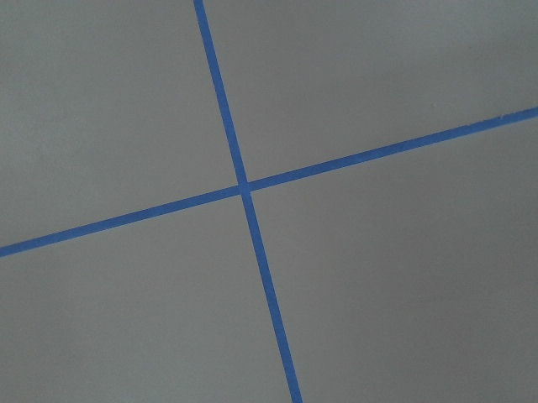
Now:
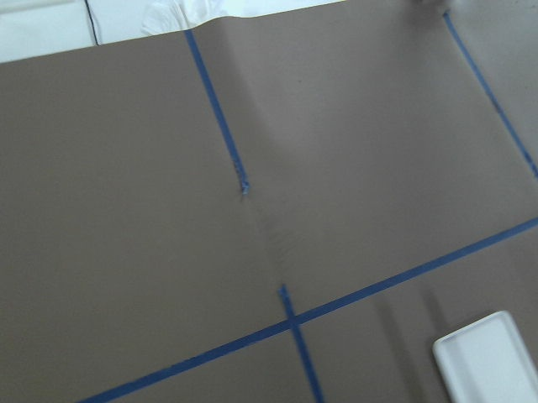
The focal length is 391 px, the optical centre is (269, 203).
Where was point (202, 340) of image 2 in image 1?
[513, 97]
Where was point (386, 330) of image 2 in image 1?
out of view
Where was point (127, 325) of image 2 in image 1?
[439, 75]
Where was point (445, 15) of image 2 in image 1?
out of view
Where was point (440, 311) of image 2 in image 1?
out of view
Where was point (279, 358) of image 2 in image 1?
out of view
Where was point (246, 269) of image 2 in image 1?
out of view
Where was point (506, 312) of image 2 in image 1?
out of view
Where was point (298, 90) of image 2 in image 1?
out of view
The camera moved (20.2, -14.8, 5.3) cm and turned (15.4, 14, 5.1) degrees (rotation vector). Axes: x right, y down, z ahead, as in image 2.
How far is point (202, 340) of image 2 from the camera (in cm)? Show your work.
In image 1: (513, 97)
Lens distortion: small
With the camera's turn undone = (513, 97) rotated by (-15.4, -14, -5.1) degrees = (385, 196)
Shift in x = 385 - 202 = 183 px
Pixels from centre = 385 - 269 = 116 px
Depth = (focal length × move right - pixels from centre × move ahead) / shift = (391 × 20.2 - 116 × 5.3) / 183 = (7898.2 - 614.8) / 183 = 7283.4 / 183 = 39.8 cm
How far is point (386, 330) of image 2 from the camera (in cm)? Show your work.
In image 1: out of view, so can't triangulate
Depth by eye ≈ 43.5 cm
